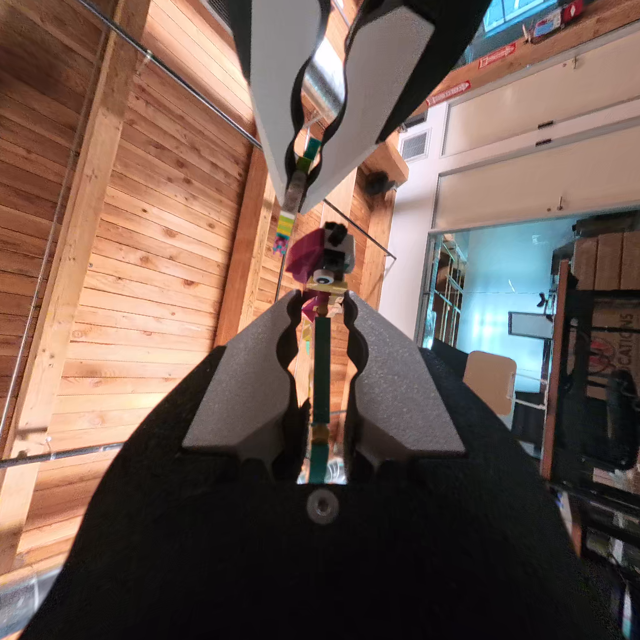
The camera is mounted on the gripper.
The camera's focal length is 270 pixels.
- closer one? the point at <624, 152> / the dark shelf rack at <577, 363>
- Going with the dark shelf rack at <577, 363>.
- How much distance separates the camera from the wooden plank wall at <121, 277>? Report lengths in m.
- Estimated at 2.093 metres.
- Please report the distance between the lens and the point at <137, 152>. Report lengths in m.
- Depth: 2.113 metres.
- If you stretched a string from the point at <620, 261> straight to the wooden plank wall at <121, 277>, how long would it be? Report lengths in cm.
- Roughly 482.4 centimetres in a straight line.
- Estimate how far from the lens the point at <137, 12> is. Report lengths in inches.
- Around 68.5 inches.
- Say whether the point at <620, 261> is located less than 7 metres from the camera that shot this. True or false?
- true
